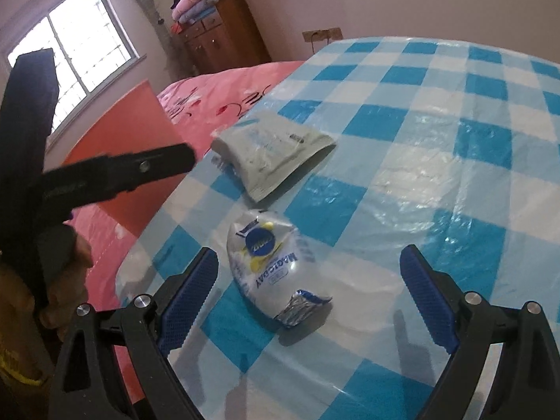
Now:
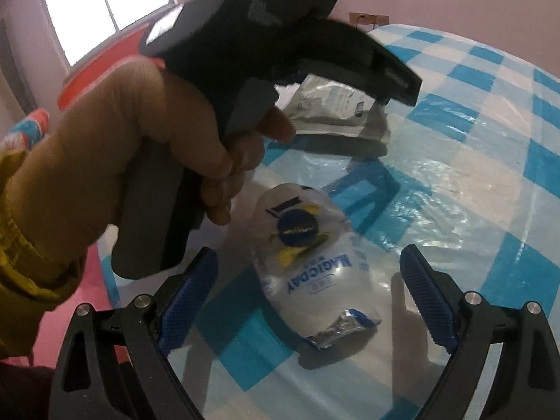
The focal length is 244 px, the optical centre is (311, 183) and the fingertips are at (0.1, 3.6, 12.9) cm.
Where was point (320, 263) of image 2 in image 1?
[275, 262]
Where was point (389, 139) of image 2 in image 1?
[328, 154]
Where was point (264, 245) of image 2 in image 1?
[239, 258]
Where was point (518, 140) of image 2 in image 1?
[448, 123]
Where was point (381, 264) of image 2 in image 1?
[329, 256]
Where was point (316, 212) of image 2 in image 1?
[271, 228]
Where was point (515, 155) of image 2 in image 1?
[445, 137]
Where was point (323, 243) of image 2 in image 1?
[279, 248]
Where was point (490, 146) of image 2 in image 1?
[419, 136]
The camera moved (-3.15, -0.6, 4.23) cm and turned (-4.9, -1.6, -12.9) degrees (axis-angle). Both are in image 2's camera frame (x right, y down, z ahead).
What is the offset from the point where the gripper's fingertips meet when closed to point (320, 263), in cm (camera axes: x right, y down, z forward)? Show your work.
Same point in image 1: (275, 262)
Lens distortion: small
With the camera's turn undone = (275, 262) rotated by (4.9, 1.6, 12.9) degrees = (269, 230)
Shift in x = 269 - 320 = -51 px
Pixels from centre = 269 - 311 = -42 px
Depth = (focal length · move right - pixels from centre · move ahead) / shift = (244 · (-3.15) - (-42) · 4.23) / (-51) = (-768.6 - (-177.66)) / (-51) = -590.94 / (-51) = 11.6 cm
Right of the camera ≈ 0.4 cm
Down from the camera ≈ 4.0 cm
Offset = (right, down, depth) - fingertips = (0.4, 4.0, 11.6) - (0.1, 3.6, 12.9) = (0.3, 0.4, -1.3) cm
Between the fingers? yes
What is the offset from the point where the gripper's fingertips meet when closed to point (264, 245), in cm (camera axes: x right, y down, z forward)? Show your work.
Same point in image 1: (239, 258)
Lens distortion: too large to triangulate
Estimated depth ≈ 12.7 cm
Right of the camera ≈ -2.5 cm
Down from the camera ≈ 3.4 cm
Offset = (right, down, depth) - fingertips = (-2.5, 3.4, 12.7) - (0.1, 3.6, 12.9) = (-2.6, -0.2, -0.2) cm
Between the fingers? maybe
